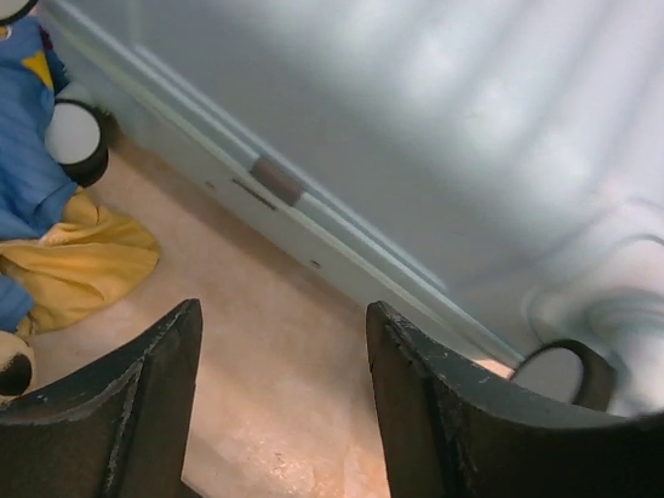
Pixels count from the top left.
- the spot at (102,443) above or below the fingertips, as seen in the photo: Below
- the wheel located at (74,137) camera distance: 331mm
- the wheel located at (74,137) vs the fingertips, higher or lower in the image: Higher
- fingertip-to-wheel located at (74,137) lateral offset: Left: 149mm
